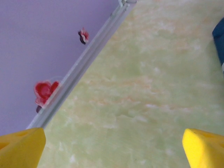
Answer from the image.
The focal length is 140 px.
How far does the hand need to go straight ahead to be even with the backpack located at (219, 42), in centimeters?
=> Approximately 17.1 cm.
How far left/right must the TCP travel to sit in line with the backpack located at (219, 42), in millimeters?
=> For the backpack located at (219, 42): 179 mm to the right.
